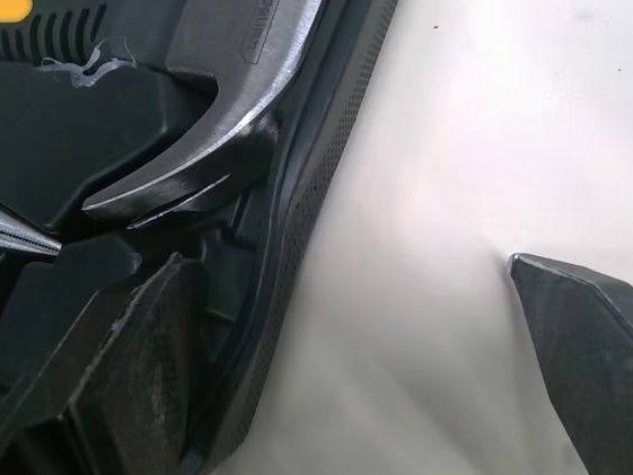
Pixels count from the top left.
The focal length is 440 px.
The point at [135, 119] vs the point at [107, 316]: how much deeper into the scene is the first, in cm? Digits only.
4.0
How far from the camera would you say the point at [265, 459] is, in cm? Digits only.
10.5
Of the two, the hammer at [228, 98] and the point at [411, 40], which one is farther back?
point at [411, 40]
